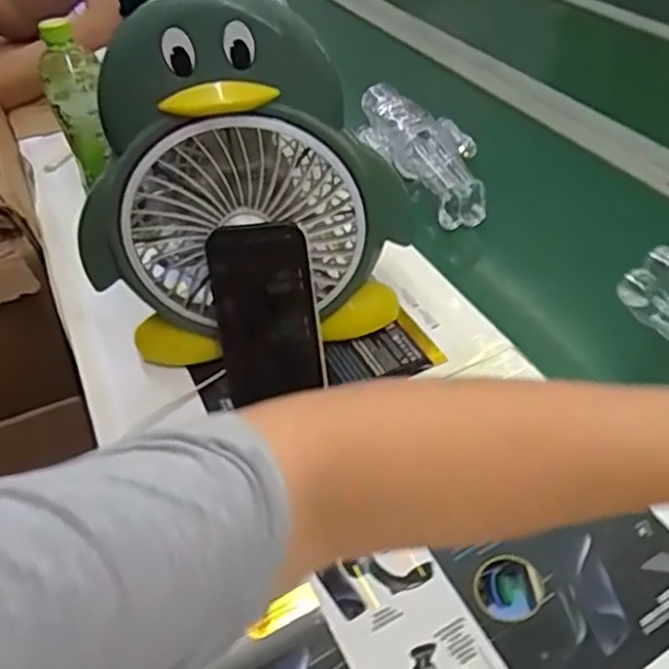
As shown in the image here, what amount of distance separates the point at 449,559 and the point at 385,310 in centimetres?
24.2

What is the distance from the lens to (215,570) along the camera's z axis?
265mm

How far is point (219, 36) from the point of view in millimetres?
487

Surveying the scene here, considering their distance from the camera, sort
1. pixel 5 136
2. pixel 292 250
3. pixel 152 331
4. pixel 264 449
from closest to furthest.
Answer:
1. pixel 264 449
2. pixel 292 250
3. pixel 152 331
4. pixel 5 136

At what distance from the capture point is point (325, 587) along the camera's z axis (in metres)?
0.463

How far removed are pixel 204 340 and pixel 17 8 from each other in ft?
3.412

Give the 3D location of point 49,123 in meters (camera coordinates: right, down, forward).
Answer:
(-0.445, -0.340, 1.153)

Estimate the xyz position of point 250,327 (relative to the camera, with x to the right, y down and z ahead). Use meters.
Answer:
(-0.063, -0.007, 0.564)

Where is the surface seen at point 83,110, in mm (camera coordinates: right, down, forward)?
(-273, -250, 797)

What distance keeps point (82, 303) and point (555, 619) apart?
53.6 cm

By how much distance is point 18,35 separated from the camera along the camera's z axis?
1.398 metres

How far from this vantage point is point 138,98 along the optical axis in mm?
509

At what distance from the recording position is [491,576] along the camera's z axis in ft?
1.470

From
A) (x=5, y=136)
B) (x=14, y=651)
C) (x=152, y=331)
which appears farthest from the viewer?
(x=5, y=136)

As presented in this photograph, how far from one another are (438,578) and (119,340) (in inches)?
17.73

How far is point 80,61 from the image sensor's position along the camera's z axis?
0.803 m

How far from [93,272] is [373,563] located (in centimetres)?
31.6

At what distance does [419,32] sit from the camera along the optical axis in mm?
1301

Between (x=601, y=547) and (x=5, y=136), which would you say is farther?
(x=5, y=136)

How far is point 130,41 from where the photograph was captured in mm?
481

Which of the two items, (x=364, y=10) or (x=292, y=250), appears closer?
(x=292, y=250)

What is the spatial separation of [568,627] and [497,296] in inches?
16.27

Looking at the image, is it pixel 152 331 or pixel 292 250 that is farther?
pixel 152 331
